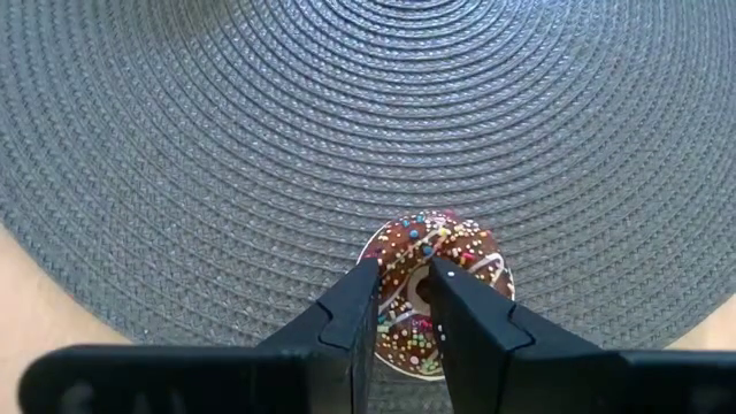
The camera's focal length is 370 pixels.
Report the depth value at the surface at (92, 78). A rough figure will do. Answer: 15 cm
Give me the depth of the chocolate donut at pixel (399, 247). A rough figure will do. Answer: 11 cm
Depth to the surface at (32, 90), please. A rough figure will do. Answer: 15 cm
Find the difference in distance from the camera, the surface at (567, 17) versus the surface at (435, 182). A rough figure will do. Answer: 3 cm
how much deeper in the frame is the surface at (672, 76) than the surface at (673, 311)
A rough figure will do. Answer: 4 cm
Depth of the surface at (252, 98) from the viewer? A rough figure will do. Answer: 15 cm
